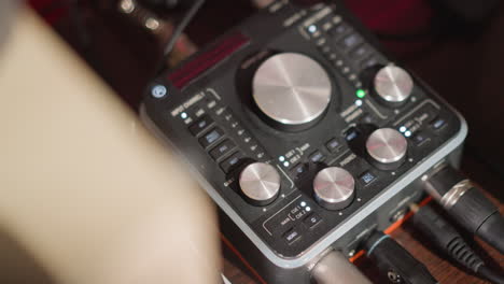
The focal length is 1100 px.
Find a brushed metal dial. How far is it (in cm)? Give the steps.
Location: (292, 89)
Opposite edges: (254, 77), (330, 100)
Apparent size = √((330 - 254)² + (100 - 77)²) = 79 px
True size ≈ 4.2 cm
Distance from the camera = focal length × true size / apparent size = 1100 × 4.2 / 79 = 58.5 cm
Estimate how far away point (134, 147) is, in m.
0.642
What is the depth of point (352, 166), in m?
0.567
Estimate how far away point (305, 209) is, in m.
0.557
